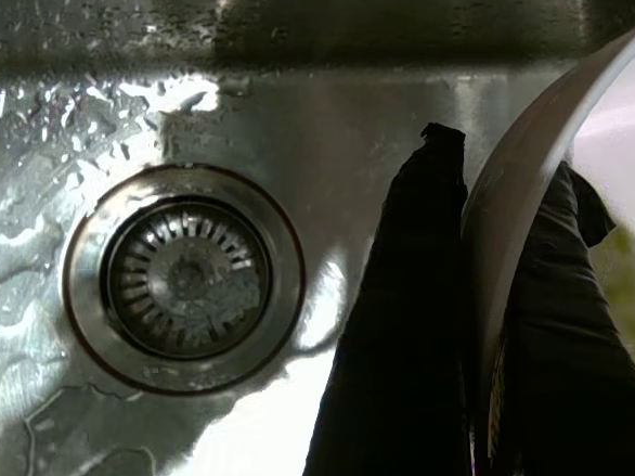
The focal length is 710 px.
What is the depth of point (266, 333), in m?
0.37
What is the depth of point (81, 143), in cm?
34.2
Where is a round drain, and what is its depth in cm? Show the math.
Pixel: (181, 264)
Edge pixels: (65, 279), (301, 279)
Apparent size = 301 − 65 = 236 px
Actual size ≈ 11.5 cm
Distance = focal length × actual size / apparent size = 710 × 11.5 / 236 = 34.6 cm
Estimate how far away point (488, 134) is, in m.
0.40
